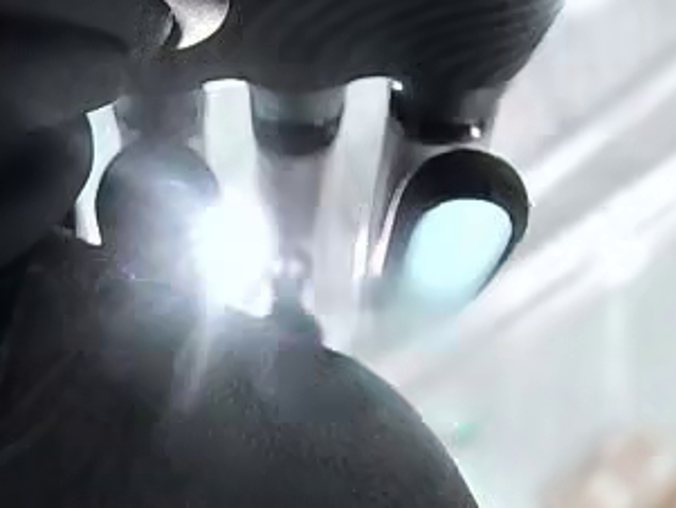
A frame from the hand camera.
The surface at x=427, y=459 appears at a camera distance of 0.081m.
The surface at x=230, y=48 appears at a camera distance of 0.093m.
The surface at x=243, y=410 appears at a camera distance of 0.075m.
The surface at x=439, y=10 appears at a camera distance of 0.088m.
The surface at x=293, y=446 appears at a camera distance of 0.074m.
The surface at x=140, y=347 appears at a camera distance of 0.075m.
